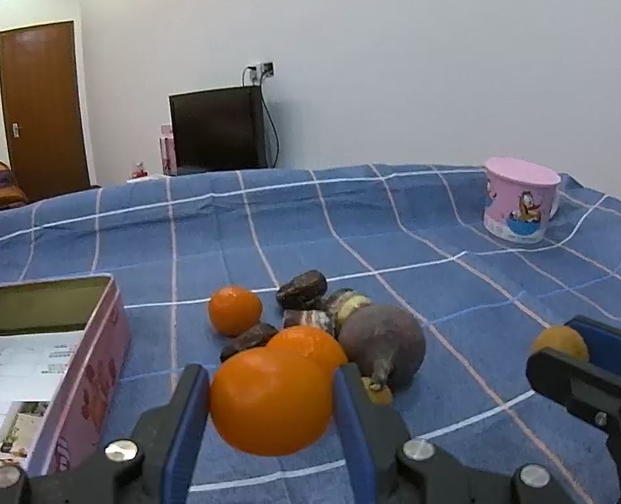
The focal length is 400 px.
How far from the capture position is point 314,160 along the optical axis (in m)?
1.659

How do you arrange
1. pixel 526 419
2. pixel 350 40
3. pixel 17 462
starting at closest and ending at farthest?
1. pixel 17 462
2. pixel 526 419
3. pixel 350 40

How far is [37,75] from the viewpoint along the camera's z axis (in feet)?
10.329

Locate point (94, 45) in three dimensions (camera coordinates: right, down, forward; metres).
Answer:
(-2.069, -2.094, 3.132)

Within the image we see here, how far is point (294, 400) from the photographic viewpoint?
10.8 centimetres

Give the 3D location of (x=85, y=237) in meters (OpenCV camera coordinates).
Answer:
(-0.256, -0.020, 0.404)

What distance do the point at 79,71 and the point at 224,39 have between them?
2806 millimetres

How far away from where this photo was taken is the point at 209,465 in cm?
16.3

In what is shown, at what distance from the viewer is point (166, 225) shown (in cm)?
42.7

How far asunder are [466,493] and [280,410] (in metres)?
0.058

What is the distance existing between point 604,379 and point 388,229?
14.62 inches

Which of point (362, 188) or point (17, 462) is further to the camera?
point (362, 188)

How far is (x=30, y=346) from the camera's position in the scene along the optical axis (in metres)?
0.240

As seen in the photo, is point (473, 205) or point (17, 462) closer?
point (17, 462)

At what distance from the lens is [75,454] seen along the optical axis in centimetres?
14.0

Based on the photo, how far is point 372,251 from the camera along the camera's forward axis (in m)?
0.405

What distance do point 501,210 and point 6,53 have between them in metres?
4.517

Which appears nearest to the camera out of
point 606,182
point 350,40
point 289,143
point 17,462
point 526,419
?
point 17,462

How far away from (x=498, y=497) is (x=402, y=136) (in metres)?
1.366

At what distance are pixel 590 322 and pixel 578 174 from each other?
103.8 centimetres

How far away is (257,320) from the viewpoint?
0.273 metres

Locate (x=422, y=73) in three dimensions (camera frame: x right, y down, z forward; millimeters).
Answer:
(377, -588, 1184)

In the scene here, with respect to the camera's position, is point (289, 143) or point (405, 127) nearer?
point (405, 127)
